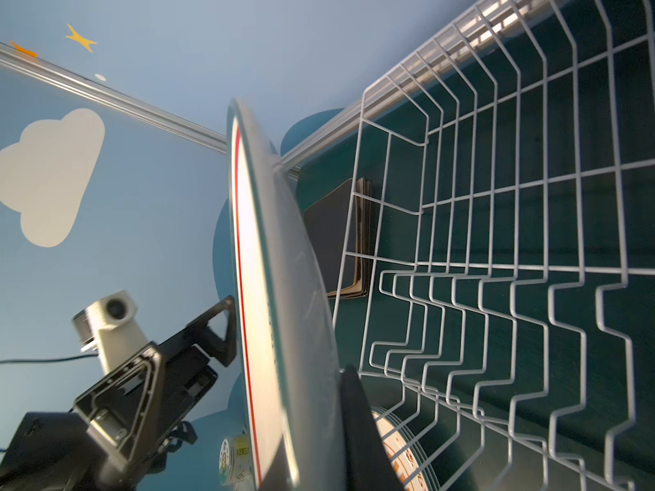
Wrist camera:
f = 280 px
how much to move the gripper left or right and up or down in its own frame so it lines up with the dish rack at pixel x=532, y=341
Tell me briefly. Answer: You'd move 20.7 cm to the right and 13.1 cm down.
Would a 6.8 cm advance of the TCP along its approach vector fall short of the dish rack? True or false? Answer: true
